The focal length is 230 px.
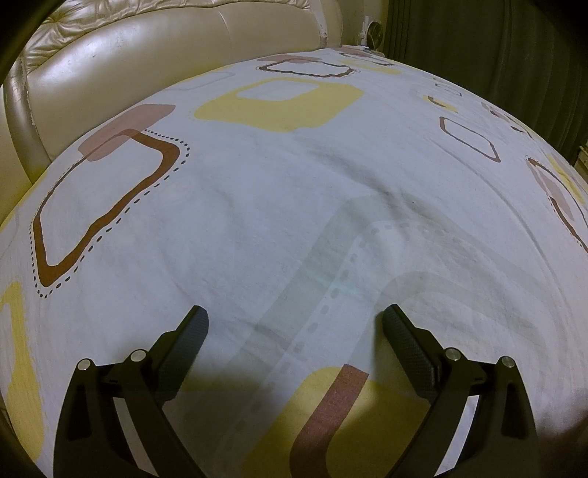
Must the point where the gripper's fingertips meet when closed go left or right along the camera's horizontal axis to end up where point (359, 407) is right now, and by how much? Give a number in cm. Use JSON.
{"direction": "right", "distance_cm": 2.7}

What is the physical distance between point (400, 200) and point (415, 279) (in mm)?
61

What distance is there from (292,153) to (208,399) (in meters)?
0.181

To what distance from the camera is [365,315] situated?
0.100m

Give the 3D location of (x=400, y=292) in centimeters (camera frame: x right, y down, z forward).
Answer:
(5.4, 2.4, 10.5)

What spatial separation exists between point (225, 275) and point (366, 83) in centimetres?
46.4

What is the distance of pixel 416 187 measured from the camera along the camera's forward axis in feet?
0.497

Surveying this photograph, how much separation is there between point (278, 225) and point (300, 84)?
338 mm

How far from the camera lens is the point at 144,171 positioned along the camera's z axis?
176 millimetres

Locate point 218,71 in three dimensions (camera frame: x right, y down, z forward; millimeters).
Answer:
(-206, -461, 439)

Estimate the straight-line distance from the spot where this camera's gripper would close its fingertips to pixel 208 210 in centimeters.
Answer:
8.3

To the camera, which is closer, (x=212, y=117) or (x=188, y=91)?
(x=212, y=117)

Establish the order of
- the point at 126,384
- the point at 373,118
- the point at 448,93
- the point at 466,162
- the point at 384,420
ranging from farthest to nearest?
the point at 448,93 → the point at 373,118 → the point at 466,162 → the point at 384,420 → the point at 126,384

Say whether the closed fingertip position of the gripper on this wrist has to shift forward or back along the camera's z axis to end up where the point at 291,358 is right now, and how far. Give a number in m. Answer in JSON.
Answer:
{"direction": "back", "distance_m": 0.041}

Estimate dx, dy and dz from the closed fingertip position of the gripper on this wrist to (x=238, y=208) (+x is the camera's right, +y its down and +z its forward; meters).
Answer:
(-0.037, -0.059, 0.011)

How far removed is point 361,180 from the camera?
0.156 meters

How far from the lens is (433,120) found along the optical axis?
0.826 feet

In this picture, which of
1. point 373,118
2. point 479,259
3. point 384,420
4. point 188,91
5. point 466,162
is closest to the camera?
point 384,420

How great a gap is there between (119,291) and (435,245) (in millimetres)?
199

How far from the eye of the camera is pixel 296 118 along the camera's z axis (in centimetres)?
22.3

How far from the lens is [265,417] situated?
0.073 meters

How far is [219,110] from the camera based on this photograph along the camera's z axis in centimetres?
25.4

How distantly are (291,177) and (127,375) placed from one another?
0.153m

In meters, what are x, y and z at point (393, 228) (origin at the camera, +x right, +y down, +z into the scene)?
(0.060, -0.011, 0.129)

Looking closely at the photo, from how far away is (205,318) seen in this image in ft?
0.318

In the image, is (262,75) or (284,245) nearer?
(284,245)

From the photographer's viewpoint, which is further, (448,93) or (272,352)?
(448,93)
